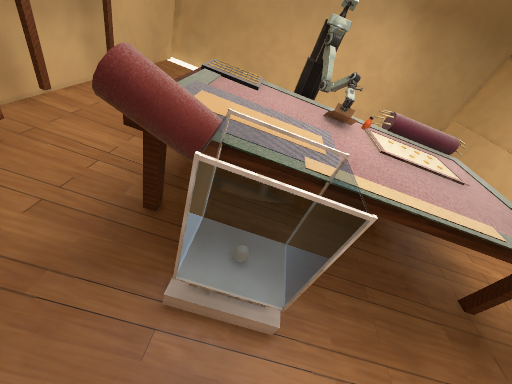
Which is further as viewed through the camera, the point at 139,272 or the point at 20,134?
the point at 20,134

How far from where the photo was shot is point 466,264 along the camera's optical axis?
2.440m

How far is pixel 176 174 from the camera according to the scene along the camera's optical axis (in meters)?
1.996

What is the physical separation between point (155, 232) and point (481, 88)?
6353 mm

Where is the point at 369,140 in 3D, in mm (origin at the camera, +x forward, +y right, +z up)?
(1935, 1007, 457)

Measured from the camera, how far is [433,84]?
14.501ft

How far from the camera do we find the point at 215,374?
3.414 feet

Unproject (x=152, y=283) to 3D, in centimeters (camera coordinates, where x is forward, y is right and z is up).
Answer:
(124.8, -59.2, -52.4)

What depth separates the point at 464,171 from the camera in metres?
2.217

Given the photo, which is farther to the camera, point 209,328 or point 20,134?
point 20,134

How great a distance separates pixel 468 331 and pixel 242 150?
2294 mm

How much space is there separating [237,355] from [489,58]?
20.608 ft

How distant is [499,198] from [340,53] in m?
3.735

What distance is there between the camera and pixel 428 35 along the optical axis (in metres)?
3.978

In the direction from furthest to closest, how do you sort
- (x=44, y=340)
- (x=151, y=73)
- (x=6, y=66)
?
(x=6, y=66) → (x=44, y=340) → (x=151, y=73)

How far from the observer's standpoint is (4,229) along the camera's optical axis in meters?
1.209

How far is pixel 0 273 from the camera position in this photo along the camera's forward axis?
1061 mm

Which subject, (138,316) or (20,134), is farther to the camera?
(20,134)

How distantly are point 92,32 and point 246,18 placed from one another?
9.092ft

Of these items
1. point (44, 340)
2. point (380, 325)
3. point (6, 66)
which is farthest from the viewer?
point (6, 66)

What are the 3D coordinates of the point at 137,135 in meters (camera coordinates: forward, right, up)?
(2.244, -1.219, 0.581)

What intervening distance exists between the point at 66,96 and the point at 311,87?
267.4 cm

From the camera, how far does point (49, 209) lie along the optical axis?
54.09 inches
